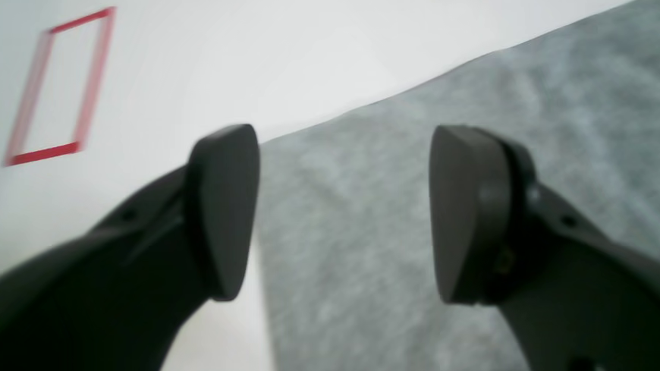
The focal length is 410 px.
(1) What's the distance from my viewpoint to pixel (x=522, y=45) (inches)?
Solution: 10.0
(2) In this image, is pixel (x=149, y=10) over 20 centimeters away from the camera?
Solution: yes
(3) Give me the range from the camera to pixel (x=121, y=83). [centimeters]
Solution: 38.9
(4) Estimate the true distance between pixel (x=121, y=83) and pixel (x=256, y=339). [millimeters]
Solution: 276
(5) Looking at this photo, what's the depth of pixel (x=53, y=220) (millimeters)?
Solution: 356
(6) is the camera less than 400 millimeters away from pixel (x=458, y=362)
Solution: yes
